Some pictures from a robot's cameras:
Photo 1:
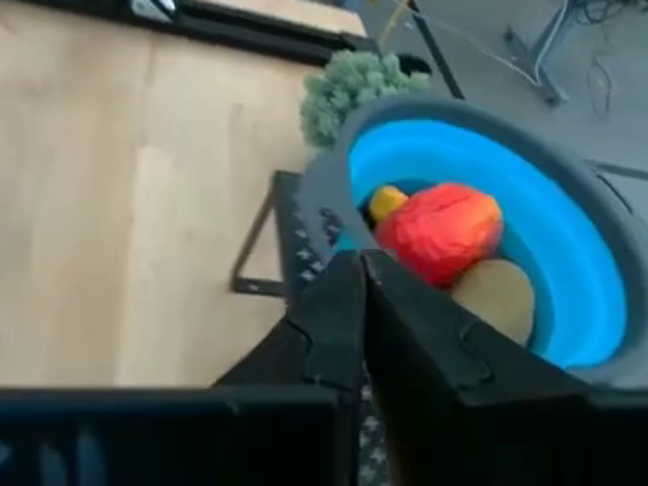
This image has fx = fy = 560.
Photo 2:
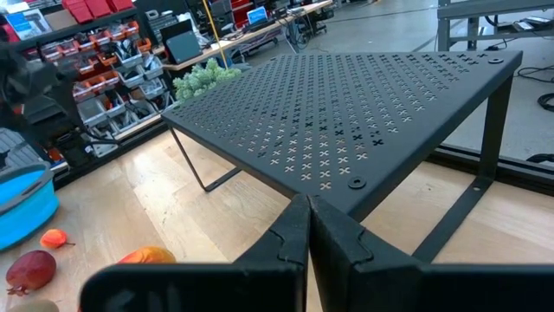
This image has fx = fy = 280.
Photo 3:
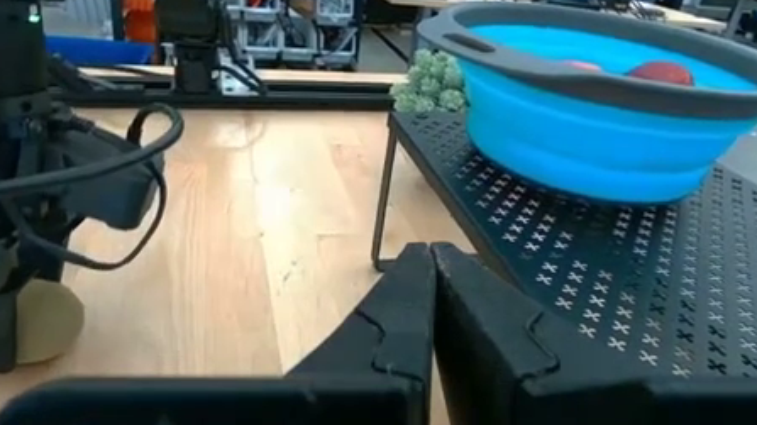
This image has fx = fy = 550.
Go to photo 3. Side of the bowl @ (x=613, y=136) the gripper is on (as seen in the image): left
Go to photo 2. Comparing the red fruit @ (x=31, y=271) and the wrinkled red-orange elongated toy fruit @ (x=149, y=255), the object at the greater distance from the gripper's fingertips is the red fruit.
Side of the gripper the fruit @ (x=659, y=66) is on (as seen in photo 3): right
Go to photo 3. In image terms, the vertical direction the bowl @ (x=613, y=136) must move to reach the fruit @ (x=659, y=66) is up.
